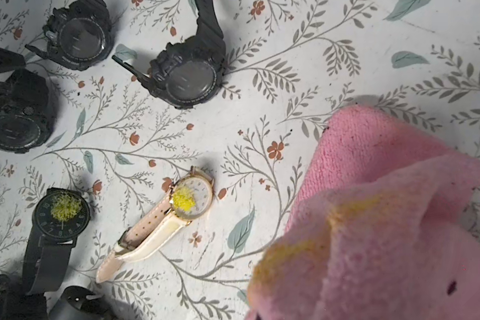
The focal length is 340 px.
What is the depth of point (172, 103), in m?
0.257
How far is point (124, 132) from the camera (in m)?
0.306
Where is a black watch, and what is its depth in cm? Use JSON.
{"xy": [81, 314], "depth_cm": 24.7}
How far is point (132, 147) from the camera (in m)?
0.298
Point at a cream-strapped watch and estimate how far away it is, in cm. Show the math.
Location: (185, 203)
Opposite edges: (96, 281), (210, 179)
Size in the image = sqrt((210 - 96)**2 + (281 - 179)**2) = 153 px
Real size ~ 11.6 cm
Depth = focal length * real size / size in the image = 340 * 11.6 / 153 = 25.8 cm
